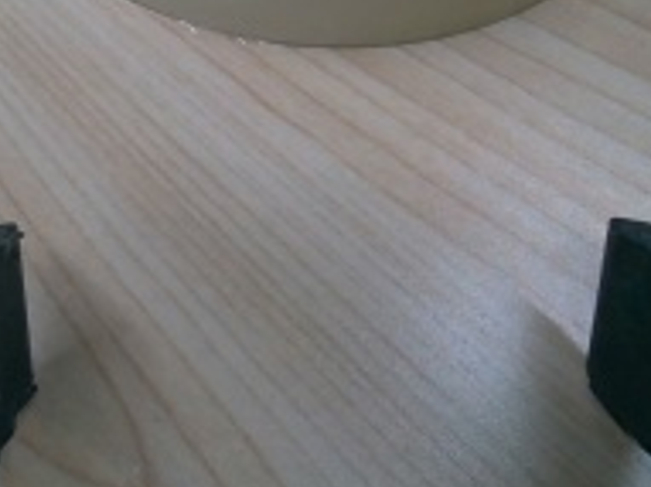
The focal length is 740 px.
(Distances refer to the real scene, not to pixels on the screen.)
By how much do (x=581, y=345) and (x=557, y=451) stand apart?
0.051 ft

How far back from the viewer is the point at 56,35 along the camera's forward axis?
0.413ft

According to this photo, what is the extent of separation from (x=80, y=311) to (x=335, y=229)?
0.130ft

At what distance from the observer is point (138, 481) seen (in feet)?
0.31

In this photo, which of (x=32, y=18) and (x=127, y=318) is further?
(x=32, y=18)

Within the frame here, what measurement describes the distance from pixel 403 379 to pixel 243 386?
2.2cm

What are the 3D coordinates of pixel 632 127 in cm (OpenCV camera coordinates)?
(5.0, -1.9, 12.6)

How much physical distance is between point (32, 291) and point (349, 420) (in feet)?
0.16

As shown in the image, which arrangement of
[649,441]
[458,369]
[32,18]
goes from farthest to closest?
[32,18] > [458,369] > [649,441]

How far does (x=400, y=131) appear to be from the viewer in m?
0.12

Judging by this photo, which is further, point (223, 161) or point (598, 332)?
point (223, 161)

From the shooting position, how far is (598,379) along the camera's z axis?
10.1 centimetres

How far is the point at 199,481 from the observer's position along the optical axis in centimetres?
9.5

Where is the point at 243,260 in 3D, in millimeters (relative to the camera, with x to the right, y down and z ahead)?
(-12, 2, 110)

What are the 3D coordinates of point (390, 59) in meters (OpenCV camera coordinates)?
(0.011, -0.032, 0.129)

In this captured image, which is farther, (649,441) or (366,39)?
(366,39)

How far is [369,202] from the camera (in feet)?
0.38

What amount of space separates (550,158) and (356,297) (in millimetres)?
40

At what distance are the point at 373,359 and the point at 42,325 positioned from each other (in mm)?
47

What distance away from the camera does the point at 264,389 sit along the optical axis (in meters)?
0.10

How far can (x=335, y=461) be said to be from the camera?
0.322ft

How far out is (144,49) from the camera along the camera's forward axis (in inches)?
4.96

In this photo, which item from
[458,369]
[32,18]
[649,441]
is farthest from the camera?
[32,18]
